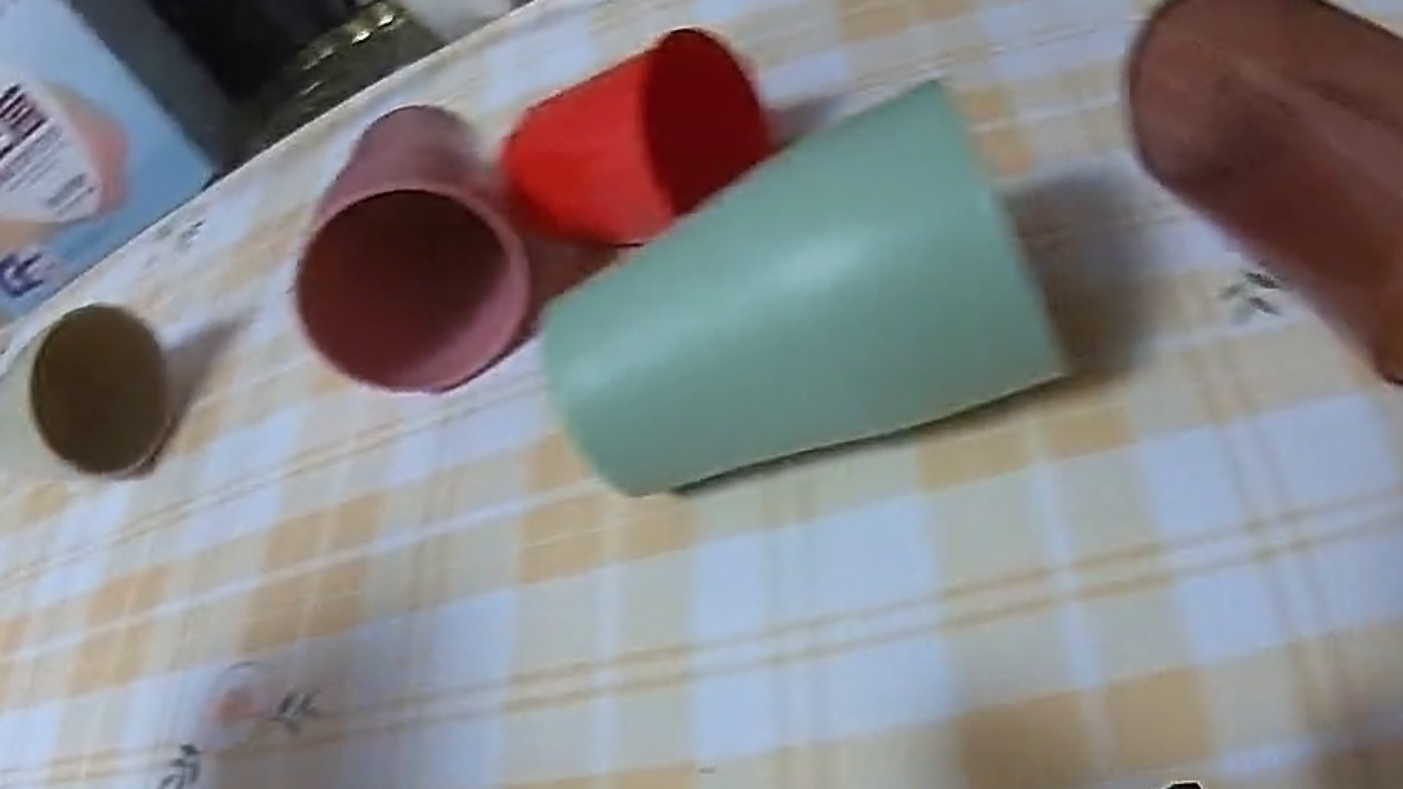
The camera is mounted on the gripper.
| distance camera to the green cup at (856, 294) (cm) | 19.6 |
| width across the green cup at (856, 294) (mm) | 60 |
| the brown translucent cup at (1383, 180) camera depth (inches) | 6.3 |
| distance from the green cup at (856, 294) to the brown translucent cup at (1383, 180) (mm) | 107 |
